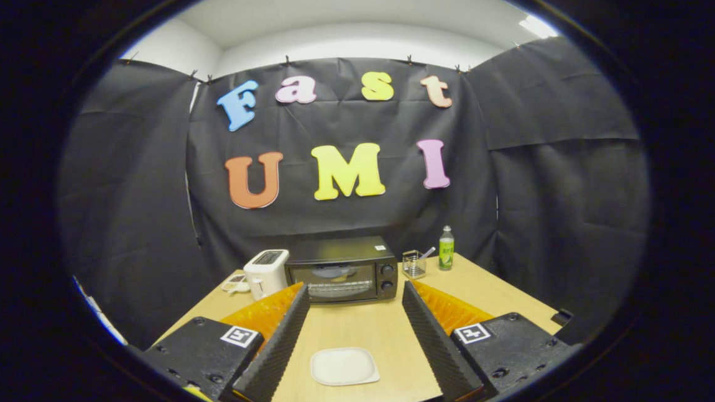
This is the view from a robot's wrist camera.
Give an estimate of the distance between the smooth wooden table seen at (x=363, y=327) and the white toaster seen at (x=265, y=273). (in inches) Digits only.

13.2

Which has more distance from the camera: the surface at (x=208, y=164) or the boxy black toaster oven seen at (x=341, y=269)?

surface at (x=208, y=164)

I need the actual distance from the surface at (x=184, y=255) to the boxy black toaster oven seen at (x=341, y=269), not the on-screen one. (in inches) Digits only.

34.1

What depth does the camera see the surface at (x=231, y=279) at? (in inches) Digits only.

26.4

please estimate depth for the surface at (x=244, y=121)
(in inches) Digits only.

36.6

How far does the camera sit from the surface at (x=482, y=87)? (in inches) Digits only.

36.8

